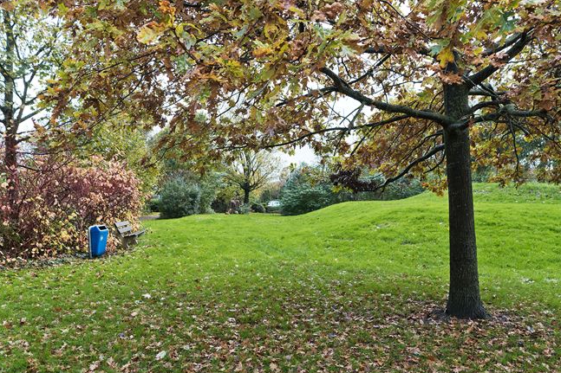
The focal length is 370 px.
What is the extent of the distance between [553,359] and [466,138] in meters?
3.24

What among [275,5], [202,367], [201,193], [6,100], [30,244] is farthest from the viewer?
[201,193]

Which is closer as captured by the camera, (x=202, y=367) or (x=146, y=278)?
(x=202, y=367)

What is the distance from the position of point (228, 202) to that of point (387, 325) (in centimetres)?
3151

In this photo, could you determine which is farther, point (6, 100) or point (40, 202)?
point (6, 100)

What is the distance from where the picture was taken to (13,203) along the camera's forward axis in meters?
8.83

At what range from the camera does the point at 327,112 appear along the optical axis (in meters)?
6.75

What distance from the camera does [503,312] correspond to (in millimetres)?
6485

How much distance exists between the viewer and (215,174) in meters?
29.9

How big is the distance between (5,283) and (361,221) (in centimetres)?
1289

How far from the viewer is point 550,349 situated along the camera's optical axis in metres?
4.99

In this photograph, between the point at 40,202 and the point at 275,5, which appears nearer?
the point at 275,5

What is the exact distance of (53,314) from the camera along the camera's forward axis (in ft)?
18.1

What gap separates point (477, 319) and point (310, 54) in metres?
5.39

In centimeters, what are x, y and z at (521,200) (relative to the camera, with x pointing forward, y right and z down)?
(1936, 1245, 72)

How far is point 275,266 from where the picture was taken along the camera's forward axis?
10.3 m

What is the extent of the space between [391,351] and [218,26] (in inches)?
172

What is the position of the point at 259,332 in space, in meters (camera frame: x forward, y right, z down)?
(5.37, -0.30, 2.13)

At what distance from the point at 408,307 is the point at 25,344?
19.2 ft

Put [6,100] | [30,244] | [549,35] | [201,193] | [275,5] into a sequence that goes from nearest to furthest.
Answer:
[275,5] < [549,35] < [30,244] < [6,100] < [201,193]

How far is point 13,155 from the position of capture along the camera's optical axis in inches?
361

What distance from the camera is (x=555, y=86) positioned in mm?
4333

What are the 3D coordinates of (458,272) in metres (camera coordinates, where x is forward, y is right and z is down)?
(6.04, 2.88, 1.39)
